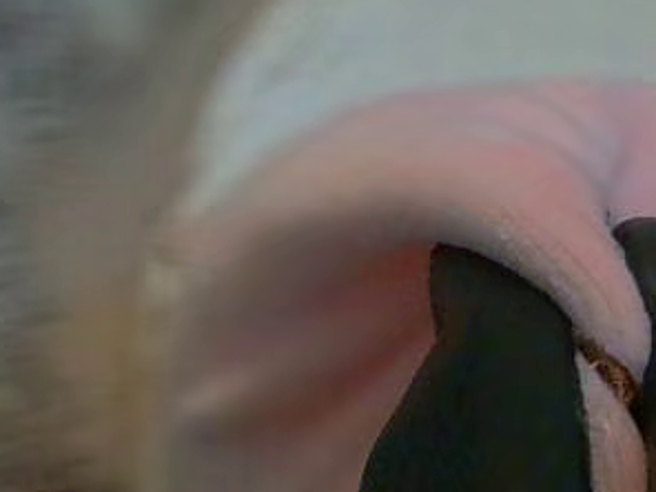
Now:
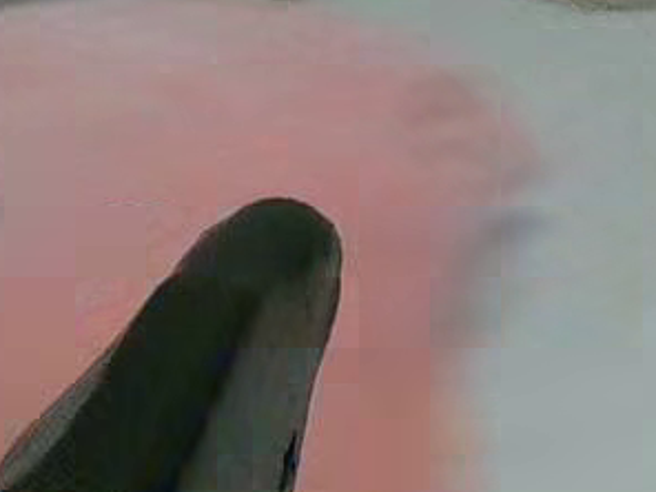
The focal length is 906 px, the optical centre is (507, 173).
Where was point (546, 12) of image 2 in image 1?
out of view
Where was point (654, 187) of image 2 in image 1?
out of view
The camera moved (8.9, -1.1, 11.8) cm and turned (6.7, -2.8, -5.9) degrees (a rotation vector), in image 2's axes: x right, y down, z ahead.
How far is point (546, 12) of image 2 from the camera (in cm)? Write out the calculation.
In image 1: out of view, so can't triangulate
Depth by eye ≈ 99.6 cm
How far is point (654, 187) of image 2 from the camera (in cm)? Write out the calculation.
In image 1: out of view, so can't triangulate
Depth by eye ≈ 61.3 cm
